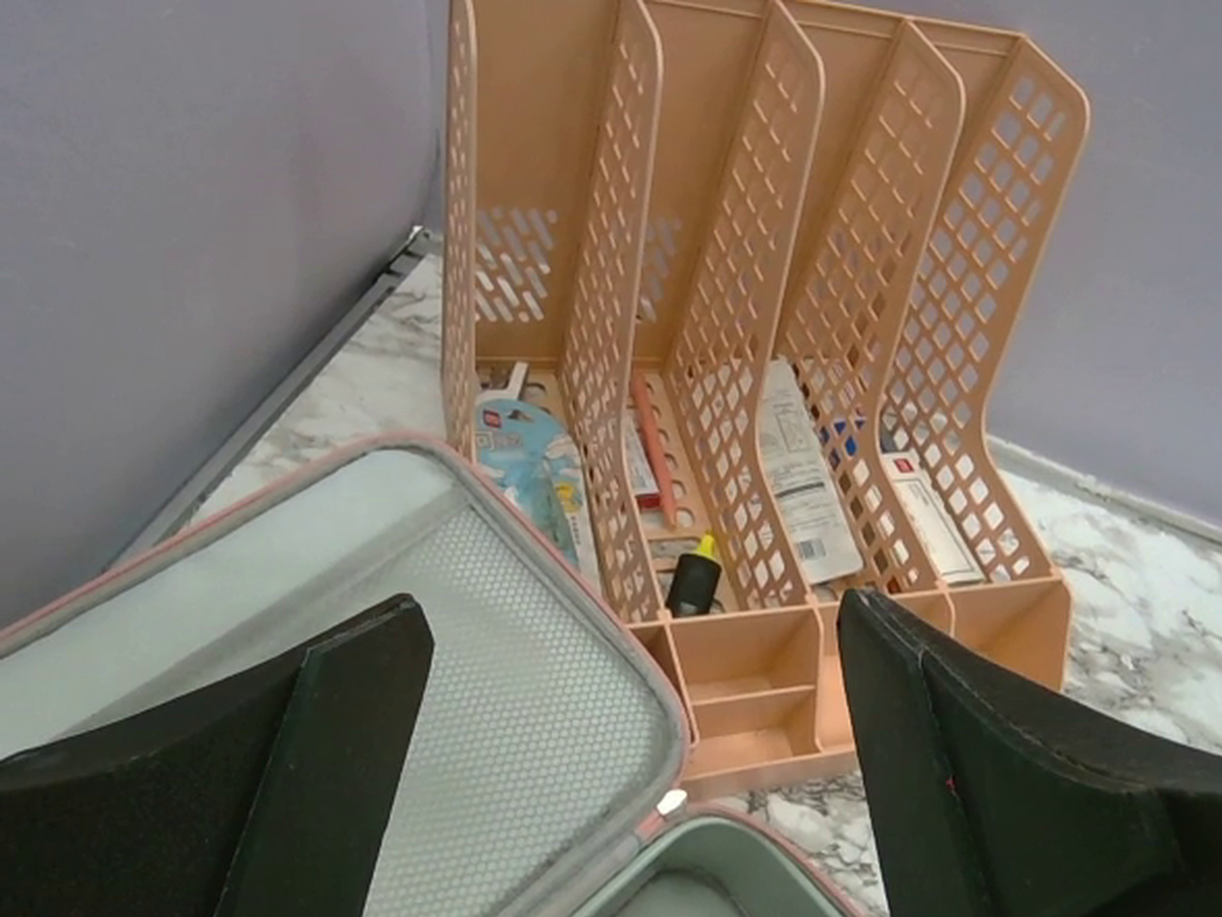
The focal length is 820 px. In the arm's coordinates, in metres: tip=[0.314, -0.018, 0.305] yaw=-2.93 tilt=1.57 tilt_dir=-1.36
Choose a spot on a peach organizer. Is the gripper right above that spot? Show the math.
Peach organizer: at (698, 191)
Spot straight below the gripper: (525, 902)
Offset right in the picture ≈ 0.056 m
Offset up in the picture ≈ 0.384 m
Picture right, in the arm's axes = (cos(yaw), sin(yaw)) = (cos(-2.93), sin(-2.93)) = (-0.978, -0.210)
Picture up, in the arm's axes = (-sin(yaw), cos(yaw)) = (0.210, -0.978)
Move = offset right × picture right + offset up × picture up = 0.056 × (-0.978, -0.210) + 0.384 × (0.210, -0.978) = (0.026, -0.387) m
Goal = tip + move = (0.314, -0.018) + (0.026, -0.387) = (0.340, -0.405) m
Length of the move = √(0.026² + (-0.387)²) = 0.388 m
Lined up (within 0.02 m)? 0.388 ≥ 0.02, so no
